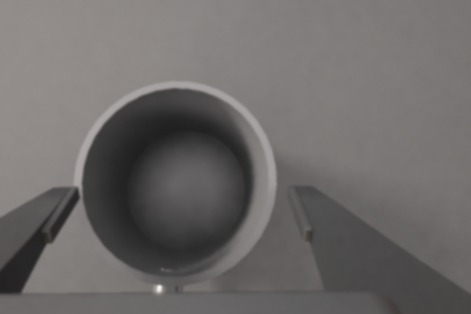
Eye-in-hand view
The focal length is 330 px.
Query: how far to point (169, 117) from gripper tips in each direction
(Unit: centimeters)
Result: 1.3 to the left, then 0.0 up, then 6.8 forward
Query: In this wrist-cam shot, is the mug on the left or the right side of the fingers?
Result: left
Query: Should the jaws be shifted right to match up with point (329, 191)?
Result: Yes.
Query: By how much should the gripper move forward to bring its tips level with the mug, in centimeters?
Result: 7.5
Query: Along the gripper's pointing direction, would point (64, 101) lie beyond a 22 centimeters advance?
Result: No.
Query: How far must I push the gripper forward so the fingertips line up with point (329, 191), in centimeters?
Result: 7.7
